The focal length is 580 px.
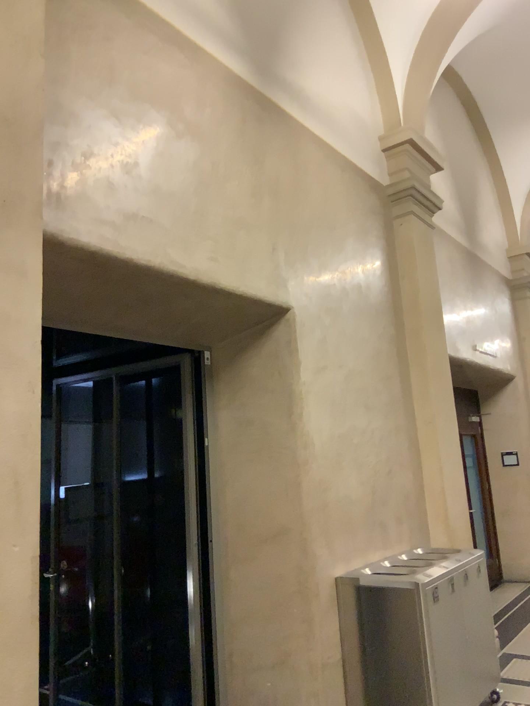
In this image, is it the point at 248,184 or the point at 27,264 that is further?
the point at 248,184

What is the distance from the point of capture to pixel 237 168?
3656 mm

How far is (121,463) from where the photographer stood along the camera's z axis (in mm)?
4219

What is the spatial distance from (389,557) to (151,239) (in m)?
2.88

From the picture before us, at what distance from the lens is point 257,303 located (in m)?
3.65

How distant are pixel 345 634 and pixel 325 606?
208 millimetres

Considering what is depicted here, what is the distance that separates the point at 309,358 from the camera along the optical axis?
393 cm

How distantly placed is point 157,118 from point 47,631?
11.6ft

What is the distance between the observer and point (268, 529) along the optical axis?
368 centimetres

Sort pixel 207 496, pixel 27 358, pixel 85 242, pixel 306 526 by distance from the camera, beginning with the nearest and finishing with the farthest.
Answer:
pixel 27 358 → pixel 85 242 → pixel 306 526 → pixel 207 496

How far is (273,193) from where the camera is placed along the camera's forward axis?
3939 mm

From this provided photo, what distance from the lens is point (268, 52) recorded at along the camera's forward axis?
421cm

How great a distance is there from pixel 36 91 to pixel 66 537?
3.35 m

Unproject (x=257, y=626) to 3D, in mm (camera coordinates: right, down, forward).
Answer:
(-44, 1728, 3598)

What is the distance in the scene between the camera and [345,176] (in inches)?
194

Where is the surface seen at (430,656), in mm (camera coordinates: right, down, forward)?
(962, 1794, 3371)

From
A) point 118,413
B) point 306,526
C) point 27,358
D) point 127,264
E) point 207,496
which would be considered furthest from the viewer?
point 118,413

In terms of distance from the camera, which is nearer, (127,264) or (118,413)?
(127,264)

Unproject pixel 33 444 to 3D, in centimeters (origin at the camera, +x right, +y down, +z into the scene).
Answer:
(-79, 34, 201)

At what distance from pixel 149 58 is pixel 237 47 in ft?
3.17

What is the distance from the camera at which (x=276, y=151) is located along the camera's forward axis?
13.3ft

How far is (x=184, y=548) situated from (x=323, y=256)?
226cm
